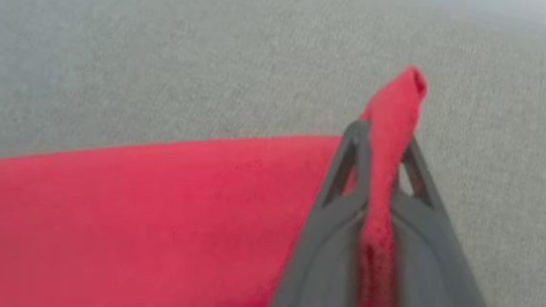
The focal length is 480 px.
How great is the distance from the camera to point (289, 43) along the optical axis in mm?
331

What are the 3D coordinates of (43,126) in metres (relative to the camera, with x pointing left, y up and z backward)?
(0.130, 0.018, -0.315)

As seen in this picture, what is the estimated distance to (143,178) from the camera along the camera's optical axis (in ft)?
0.848

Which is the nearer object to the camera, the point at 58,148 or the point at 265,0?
the point at 58,148

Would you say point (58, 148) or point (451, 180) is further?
point (58, 148)

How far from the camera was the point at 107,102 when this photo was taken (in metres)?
0.318

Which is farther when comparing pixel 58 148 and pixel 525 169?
pixel 58 148

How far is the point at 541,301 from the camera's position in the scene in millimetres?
237

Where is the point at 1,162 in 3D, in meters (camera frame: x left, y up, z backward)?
(0.134, -0.002, -0.280)

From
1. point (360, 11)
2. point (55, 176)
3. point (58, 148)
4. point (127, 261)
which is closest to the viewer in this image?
point (127, 261)

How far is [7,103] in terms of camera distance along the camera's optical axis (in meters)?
0.325

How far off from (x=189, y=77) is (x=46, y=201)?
0.105 metres

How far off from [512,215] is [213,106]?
0.622ft

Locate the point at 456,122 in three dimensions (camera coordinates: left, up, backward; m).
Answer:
(-0.114, 0.018, -0.288)

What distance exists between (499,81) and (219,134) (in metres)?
0.186

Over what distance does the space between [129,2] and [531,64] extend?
0.293 metres

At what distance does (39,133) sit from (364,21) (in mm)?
214

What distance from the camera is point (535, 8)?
0.427m

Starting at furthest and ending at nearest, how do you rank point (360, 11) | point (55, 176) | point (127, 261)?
point (360, 11)
point (55, 176)
point (127, 261)

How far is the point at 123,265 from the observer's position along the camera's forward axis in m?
0.245

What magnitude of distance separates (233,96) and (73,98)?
9.4cm

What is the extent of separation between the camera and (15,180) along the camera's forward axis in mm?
270

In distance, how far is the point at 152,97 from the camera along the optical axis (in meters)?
0.316
